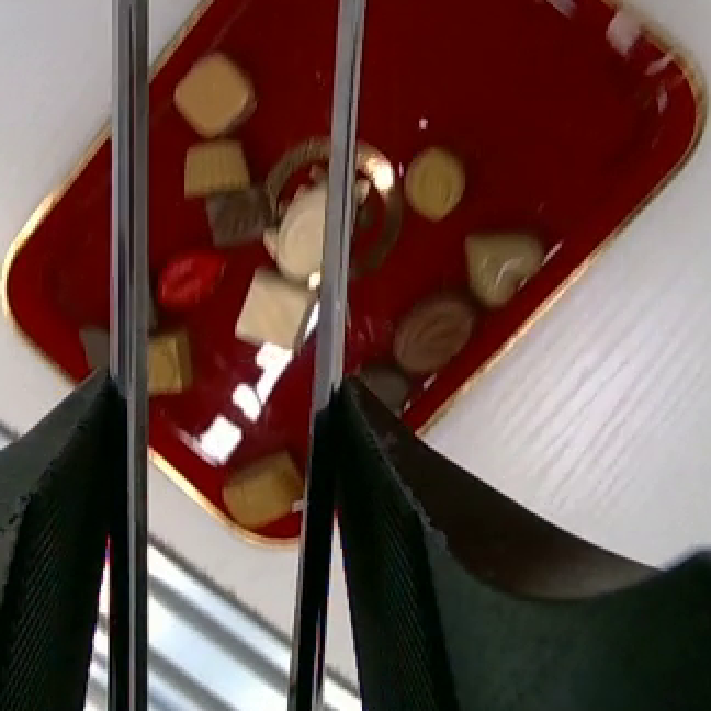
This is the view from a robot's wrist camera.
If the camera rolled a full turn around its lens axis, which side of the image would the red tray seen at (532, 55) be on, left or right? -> right
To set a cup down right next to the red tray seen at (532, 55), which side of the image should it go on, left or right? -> right
